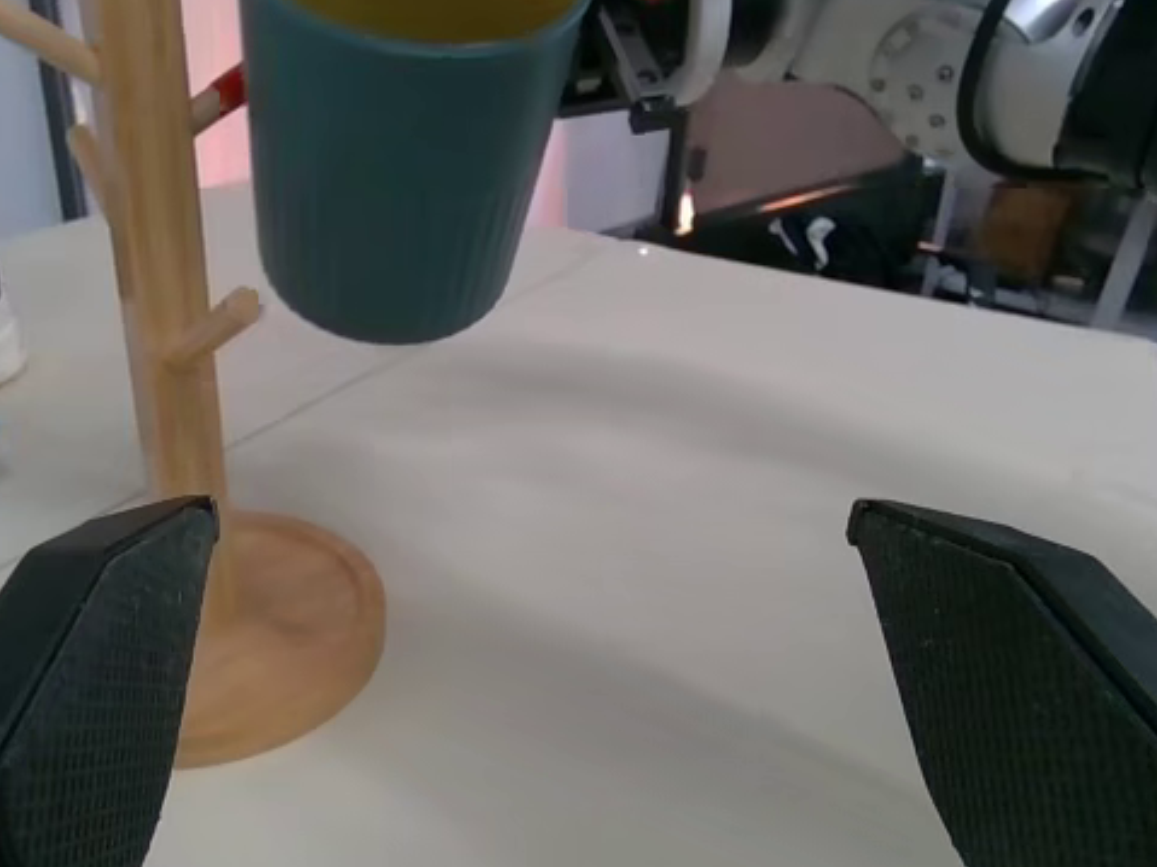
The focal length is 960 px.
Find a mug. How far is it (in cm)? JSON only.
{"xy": [407, 109], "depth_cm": 20.4}
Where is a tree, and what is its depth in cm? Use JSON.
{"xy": [141, 170], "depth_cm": 23.7}
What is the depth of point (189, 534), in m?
0.095
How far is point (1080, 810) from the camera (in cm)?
6.6
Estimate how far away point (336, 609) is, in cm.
33.7
